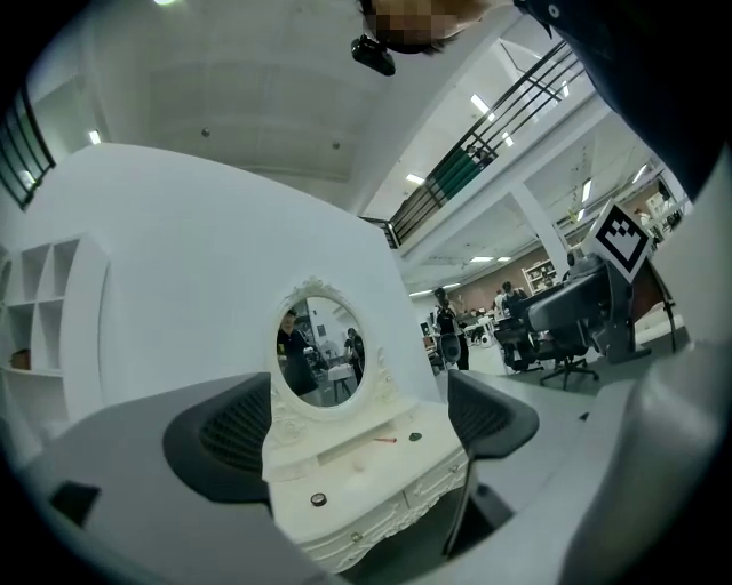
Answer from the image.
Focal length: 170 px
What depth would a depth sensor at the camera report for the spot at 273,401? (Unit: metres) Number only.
0.626

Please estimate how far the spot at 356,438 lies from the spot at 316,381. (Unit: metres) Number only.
0.339

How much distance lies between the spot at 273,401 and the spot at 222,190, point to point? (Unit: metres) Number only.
1.446

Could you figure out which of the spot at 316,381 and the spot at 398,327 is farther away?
spot at 398,327

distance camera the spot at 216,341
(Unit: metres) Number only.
0.645

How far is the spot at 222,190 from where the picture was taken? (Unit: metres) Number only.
0.976

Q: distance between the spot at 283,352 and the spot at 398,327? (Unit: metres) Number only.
0.755

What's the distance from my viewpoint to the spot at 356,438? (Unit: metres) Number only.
0.659

